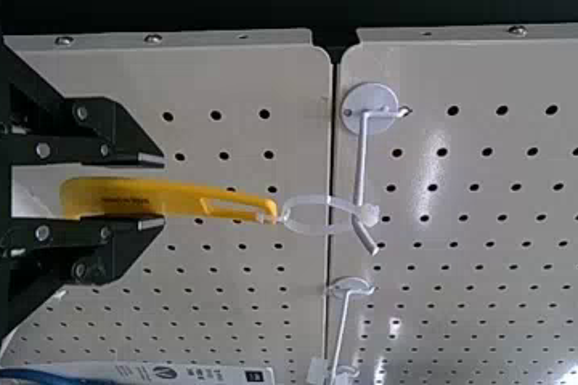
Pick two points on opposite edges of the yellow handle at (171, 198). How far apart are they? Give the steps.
True size ≈ 9.0 cm
Endpoints: (61, 196), (273, 201)
Apparent size = √((273 - 61)² + (201 - 196)²) = 212 px
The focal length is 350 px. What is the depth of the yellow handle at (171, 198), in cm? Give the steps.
Depth = focal length · true size / apparent size = 350 · 9.0 / 212 = 14.9 cm
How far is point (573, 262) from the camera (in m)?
0.29
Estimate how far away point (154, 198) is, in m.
0.14
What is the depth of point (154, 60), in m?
0.19
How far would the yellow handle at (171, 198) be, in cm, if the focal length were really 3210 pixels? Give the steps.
Depth = focal length · true size / apparent size = 3210 · 9.0 / 212 = 136.3 cm
